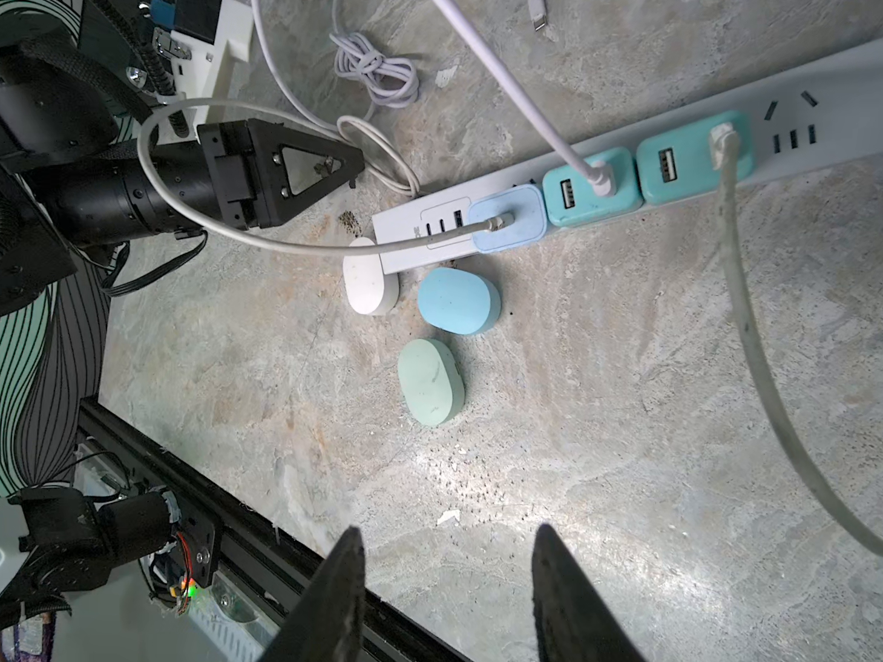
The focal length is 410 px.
| L/R of the light-blue charger @ [510, 216] w.r.t. gripper | Right. |
| the light-blue charger @ [510, 216] forward offset from fingertips along the approach axis | 6 in. |
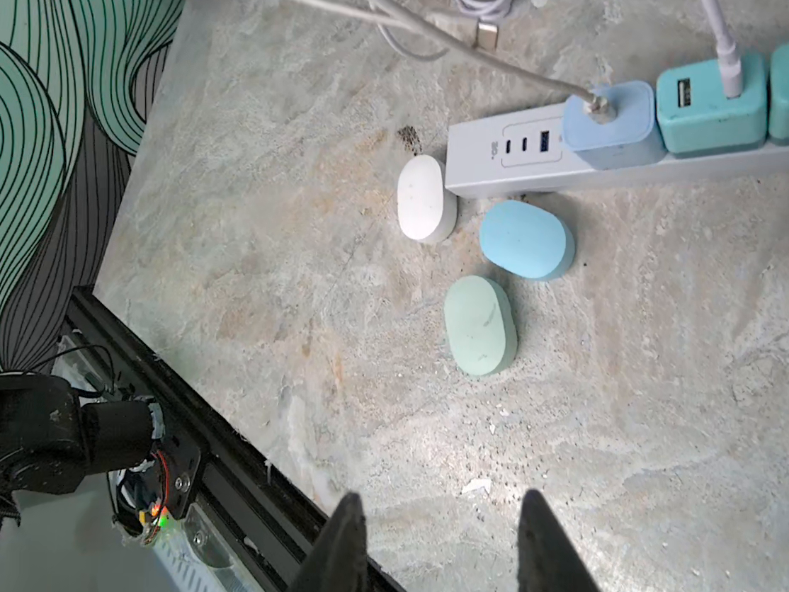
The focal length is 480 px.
| L/R of the pale blue charger w.r.t. gripper | Right. |
| the power strip forward offset from fingertips along the approach axis | 7 in. |
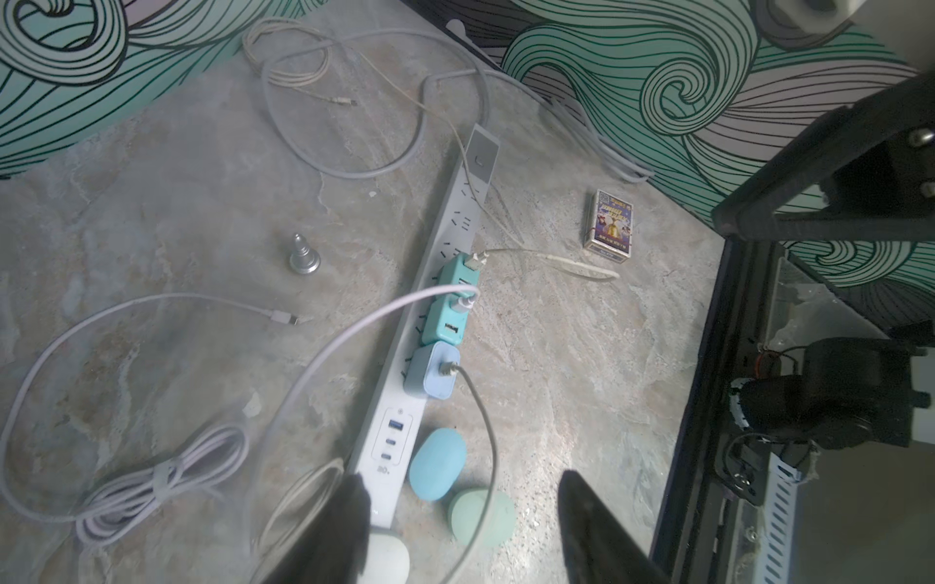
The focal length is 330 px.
| L/R of the pale blue charger w.r.t. gripper | Left. |
| the green case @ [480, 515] forward offset from fingertips along the approach axis | 4 in. |
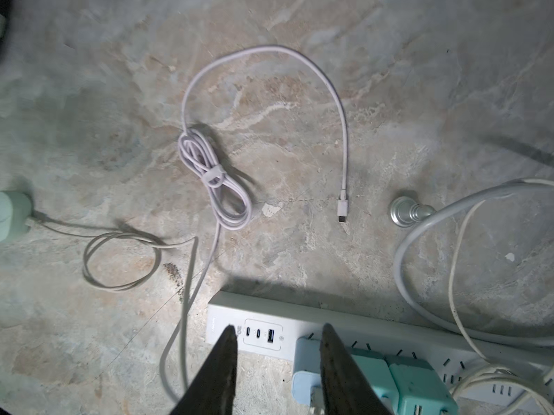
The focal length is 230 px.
| L/R of the mint green case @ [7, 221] w.r.t. gripper | Left. |
| the mint green case forward offset from fingertips along the approach axis | 7 in. |
